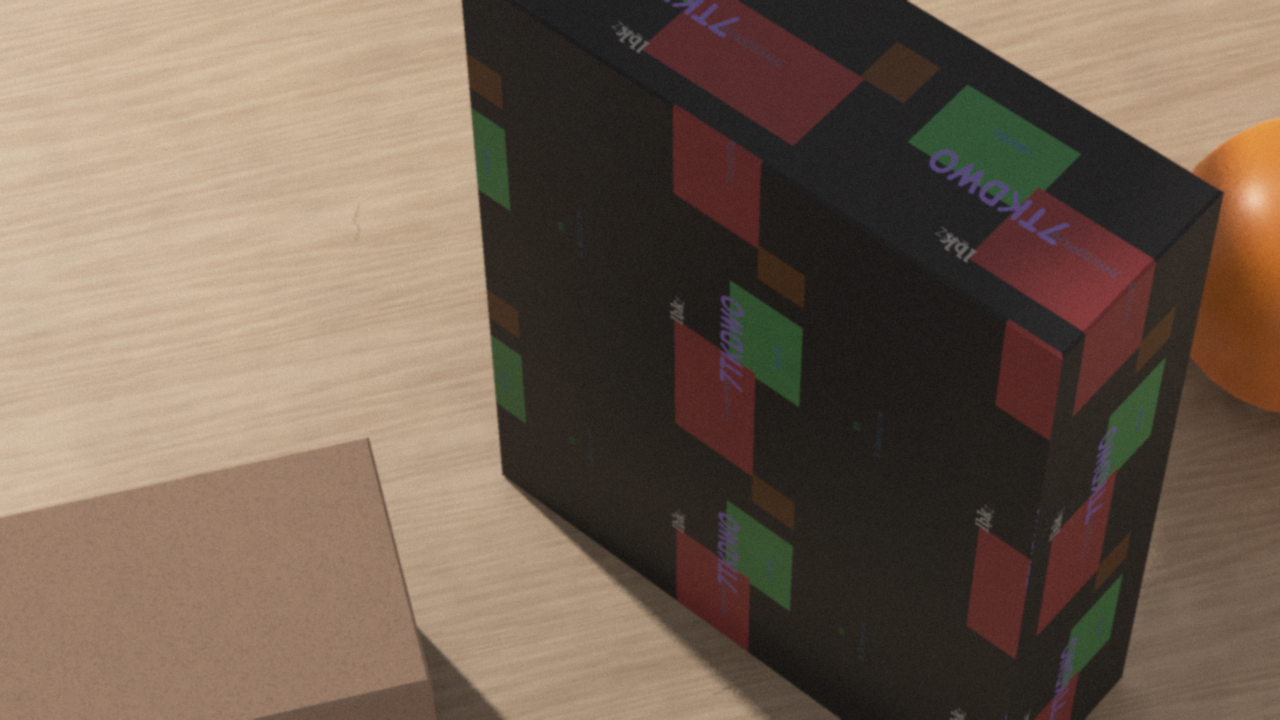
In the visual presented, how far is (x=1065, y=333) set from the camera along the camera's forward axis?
667mm

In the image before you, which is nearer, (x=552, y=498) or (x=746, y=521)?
(x=746, y=521)

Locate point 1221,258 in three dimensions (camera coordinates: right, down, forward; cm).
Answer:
(15.4, -2.7, 85.7)

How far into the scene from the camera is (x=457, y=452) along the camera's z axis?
35.40 inches

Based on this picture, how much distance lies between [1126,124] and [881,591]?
237mm

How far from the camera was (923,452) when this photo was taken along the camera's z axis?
28.62 inches

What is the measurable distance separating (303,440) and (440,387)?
0.04 m

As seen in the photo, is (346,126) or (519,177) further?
(346,126)

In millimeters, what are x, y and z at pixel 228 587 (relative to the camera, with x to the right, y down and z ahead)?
(-99, 55, 782)

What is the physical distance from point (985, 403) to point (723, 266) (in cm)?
7.4

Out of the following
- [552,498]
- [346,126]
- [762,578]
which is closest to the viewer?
[762,578]

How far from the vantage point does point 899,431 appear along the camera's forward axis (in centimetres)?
72.8

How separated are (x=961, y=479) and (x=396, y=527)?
0.21 m

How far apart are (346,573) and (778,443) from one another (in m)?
0.11

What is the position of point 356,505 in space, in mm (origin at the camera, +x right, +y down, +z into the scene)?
(-70, 36, 796)

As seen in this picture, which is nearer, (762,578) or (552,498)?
(762,578)

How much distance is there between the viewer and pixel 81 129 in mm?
970

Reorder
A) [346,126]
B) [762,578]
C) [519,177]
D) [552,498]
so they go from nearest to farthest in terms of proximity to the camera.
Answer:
[519,177] → [762,578] → [552,498] → [346,126]

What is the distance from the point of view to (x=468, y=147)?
0.96 m

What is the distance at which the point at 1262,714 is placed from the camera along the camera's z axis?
84.7 cm

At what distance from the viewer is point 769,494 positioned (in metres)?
0.79

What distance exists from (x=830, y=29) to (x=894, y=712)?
0.641ft

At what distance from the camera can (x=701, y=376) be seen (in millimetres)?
776
